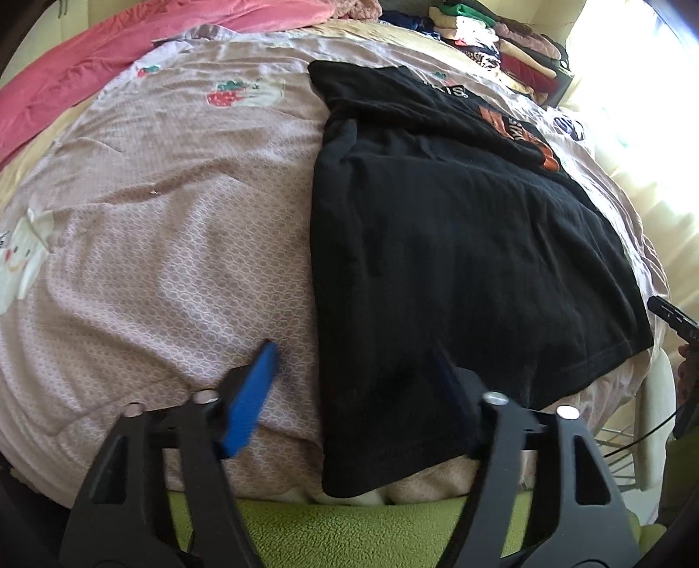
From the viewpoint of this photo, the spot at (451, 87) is 33.6 centimetres away.
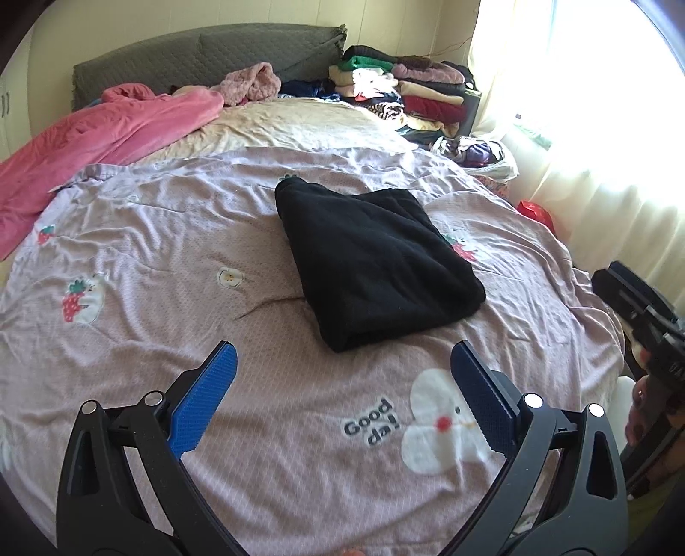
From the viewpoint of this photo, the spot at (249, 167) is 45.8 centimetres away.
